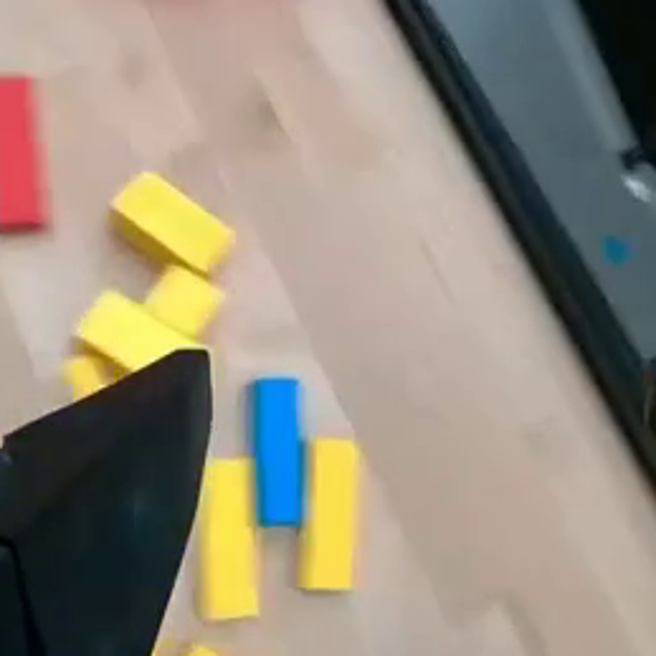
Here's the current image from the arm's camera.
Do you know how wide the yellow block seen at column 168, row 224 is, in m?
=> 0.036 meters
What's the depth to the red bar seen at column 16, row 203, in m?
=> 0.435 meters
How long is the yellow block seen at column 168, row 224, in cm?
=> 6.3 centimeters
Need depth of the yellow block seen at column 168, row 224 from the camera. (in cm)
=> 44.3 centimeters
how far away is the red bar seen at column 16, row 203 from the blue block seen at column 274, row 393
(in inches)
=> 6.7 inches
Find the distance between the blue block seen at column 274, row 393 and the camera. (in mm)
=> 437 millimeters
